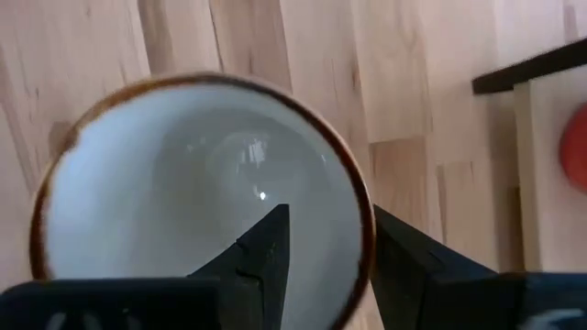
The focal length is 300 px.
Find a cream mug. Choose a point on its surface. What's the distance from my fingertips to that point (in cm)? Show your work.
Where the fingertips would meet: at (327, 216), depth ~ 10.9 cm
Cream mug: at (129, 220), depth ~ 10.7 cm
Forward = object depth - fingertip depth = 10.7 - 10.9 = -0.2 cm
Right of the fingertips ~ -7.2 cm
Down from the fingertips ~ 0.1 cm
Straight-line distance = sqrt(forward**2 + right**2 + down**2) = sqrt((-0.2)**2 + (-7.2)**2 + 0.1**2) = 7.2 cm
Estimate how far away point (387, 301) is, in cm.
8.0
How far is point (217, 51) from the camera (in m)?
0.187
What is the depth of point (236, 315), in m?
0.041
